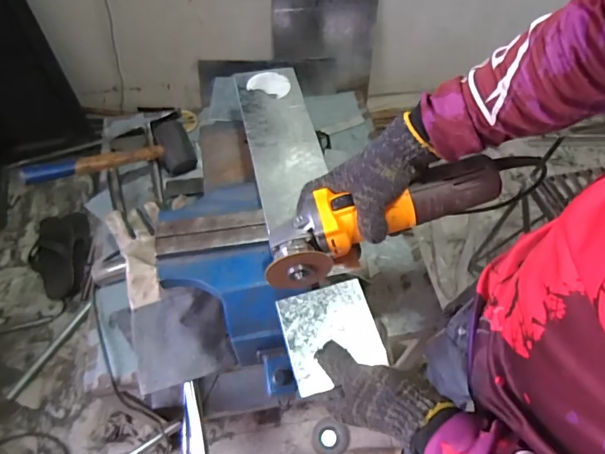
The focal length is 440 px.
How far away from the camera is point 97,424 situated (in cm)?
113.4

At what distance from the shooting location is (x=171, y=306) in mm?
727

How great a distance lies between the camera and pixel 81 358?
4.088 feet

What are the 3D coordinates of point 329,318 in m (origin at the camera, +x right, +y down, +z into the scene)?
(0.031, 0.105, 0.505)

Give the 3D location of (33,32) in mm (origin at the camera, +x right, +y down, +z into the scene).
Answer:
(-743, -536, 1229)

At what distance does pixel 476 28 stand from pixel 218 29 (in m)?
0.901

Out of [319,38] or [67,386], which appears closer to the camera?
[67,386]

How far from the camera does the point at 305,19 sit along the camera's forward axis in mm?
1462

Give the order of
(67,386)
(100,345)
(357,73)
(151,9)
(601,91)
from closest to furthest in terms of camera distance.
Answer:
(601,91) < (100,345) < (67,386) < (151,9) < (357,73)

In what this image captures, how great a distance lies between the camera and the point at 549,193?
3.684 ft

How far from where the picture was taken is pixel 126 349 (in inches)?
29.25

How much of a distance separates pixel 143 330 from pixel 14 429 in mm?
696

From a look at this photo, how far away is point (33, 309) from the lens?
1288mm

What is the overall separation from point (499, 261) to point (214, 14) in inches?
48.57

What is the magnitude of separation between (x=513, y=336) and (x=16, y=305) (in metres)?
1.375

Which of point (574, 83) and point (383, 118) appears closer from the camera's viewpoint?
point (574, 83)

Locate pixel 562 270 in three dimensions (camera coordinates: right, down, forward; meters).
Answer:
(0.181, 0.030, 0.307)

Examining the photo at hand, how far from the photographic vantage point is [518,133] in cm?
42.2

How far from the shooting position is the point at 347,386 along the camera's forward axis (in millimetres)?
434

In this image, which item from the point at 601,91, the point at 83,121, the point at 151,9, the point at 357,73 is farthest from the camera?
the point at 357,73

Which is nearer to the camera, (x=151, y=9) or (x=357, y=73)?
(x=151, y=9)

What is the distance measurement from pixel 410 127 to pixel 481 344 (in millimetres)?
239

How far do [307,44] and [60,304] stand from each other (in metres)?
1.151
